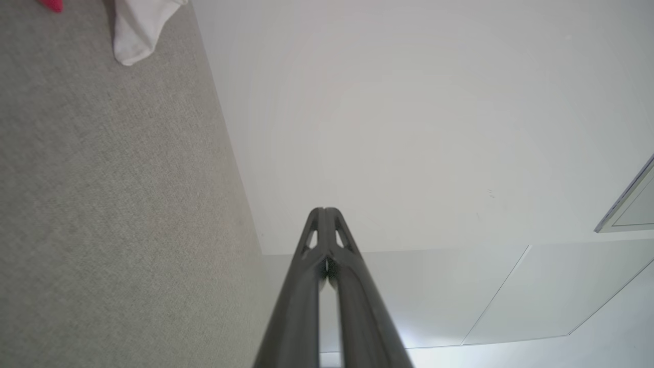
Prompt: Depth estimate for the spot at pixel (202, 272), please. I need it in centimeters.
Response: The depth is 28.6cm.

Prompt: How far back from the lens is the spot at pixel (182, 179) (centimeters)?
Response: Looks like 25.5cm.

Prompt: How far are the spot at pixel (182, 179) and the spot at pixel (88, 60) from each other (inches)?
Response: Best guess: 5.0in.

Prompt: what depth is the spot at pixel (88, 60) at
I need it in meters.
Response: Close to 0.155m.

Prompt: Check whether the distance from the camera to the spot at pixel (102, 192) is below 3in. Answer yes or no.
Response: No.

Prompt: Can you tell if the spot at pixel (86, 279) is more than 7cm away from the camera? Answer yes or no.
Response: Yes.

